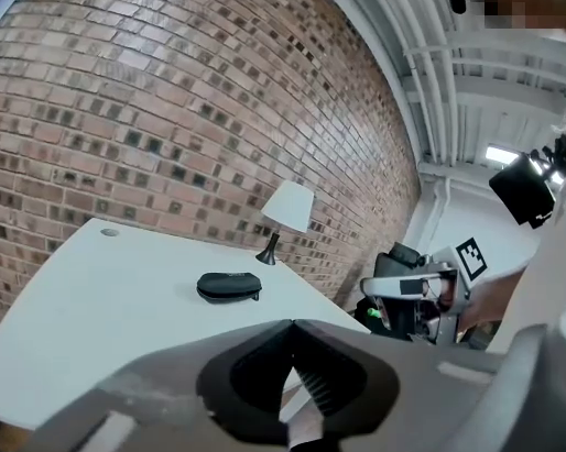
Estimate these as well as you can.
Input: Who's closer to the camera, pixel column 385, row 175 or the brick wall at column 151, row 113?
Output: brick wall at column 151, row 113
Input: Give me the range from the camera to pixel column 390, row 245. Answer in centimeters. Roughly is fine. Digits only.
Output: 214
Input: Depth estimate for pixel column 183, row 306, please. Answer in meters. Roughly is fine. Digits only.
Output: 0.29
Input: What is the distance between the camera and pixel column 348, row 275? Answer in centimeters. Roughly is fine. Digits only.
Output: 156
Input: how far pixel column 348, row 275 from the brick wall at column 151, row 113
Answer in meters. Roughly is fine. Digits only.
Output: 1.80
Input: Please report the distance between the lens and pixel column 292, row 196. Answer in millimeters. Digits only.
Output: 647
